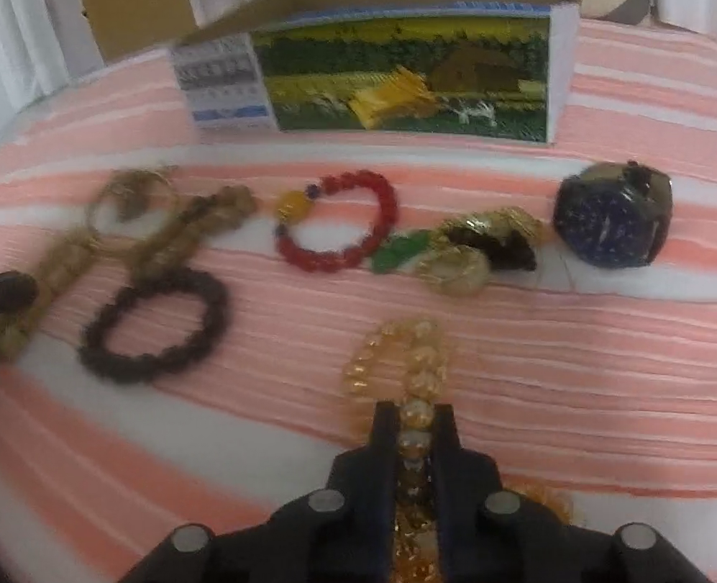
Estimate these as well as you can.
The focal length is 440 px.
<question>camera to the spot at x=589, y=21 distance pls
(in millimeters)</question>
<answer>431mm</answer>
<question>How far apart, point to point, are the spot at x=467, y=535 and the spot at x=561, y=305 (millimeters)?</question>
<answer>108mm</answer>
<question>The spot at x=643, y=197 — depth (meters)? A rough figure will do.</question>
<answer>0.15m</answer>
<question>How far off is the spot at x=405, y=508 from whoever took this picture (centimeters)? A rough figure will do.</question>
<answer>10cm</answer>
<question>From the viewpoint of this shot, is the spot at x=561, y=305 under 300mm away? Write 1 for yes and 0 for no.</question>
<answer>1</answer>
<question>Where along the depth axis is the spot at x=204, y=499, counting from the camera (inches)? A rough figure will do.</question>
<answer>5in</answer>
